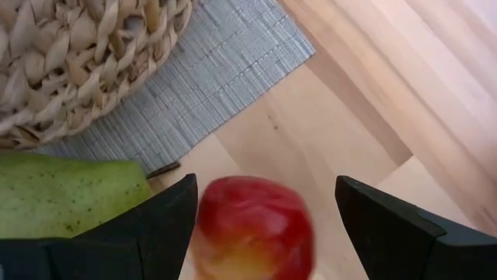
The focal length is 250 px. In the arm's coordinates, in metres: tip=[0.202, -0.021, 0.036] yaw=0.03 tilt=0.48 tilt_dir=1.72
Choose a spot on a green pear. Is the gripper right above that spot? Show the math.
Green pear: pixel (70, 194)
Going straight down, the gripper lands at: (269, 183)
Gap right in the picture ≈ -0.093 m
Gap up in the picture ≈ -0.005 m
Picture right, in the arm's axes = (cos(yaw), sin(yaw)) = (cos(0.03), sin(0.03)) = (1.000, 0.030)
Picture up, in the arm's axes = (-sin(yaw), cos(yaw)) = (-0.030, 1.000)
Move = gap right × picture right + gap up × picture up = -0.093 × (1.000, 0.030) + (-0.005) × (-0.030, 1.000) = (-0.093, -0.008) m
New position = tip + move = (0.202, -0.021) + (-0.093, -0.008) = (0.109, -0.029) m
Distance to move = √((-0.093)² + (-0.008)²) = 0.093 m
Lined up (within 0.02 m)? 0.093 ≥ 0.02, so no
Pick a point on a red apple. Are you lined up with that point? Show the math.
Red apple: pixel (255, 227)
Going straight down, the gripper lands at: (269, 183)
Gap right in the picture ≈ -0.007 m
Gap up in the picture ≈ -0.018 m
Picture right, in the arm's axes = (cos(yaw), sin(yaw)) = (cos(0.03), sin(0.03)) = (1.000, 0.030)
Picture up, in the arm's axes = (-sin(yaw), cos(yaw)) = (-0.030, 1.000)
Move = gap right × picture right + gap up × picture up = -0.007 × (1.000, 0.030) + (-0.018) × (-0.030, 1.000) = (-0.006, -0.018) m
New position = tip + move = (0.202, -0.021) + (-0.006, -0.018) = (0.196, -0.039) m
Distance to move = √((-0.006)² + (-0.018)²) = 0.019 m
Lined up (within 0.02 m)? 0.019 < 0.02, so yes
